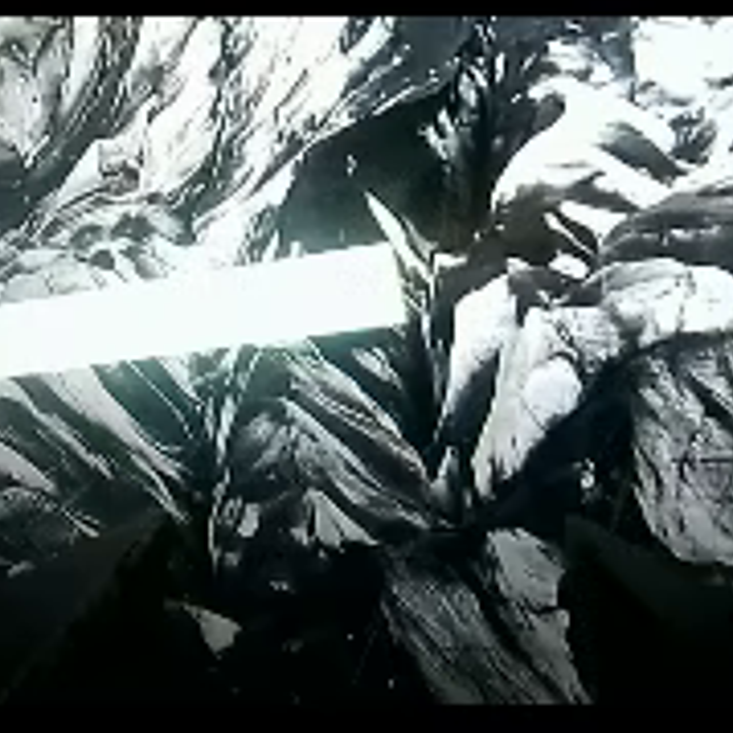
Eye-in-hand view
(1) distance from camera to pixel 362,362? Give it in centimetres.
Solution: 32.9 centimetres
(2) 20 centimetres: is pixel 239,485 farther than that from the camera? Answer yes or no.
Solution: yes
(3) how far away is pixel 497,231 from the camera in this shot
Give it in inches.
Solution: 12.1 inches
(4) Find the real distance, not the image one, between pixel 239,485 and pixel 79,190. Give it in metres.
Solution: 0.121 metres
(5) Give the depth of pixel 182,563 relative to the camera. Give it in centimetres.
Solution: 36.9 centimetres
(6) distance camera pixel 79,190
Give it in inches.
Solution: 13.2 inches
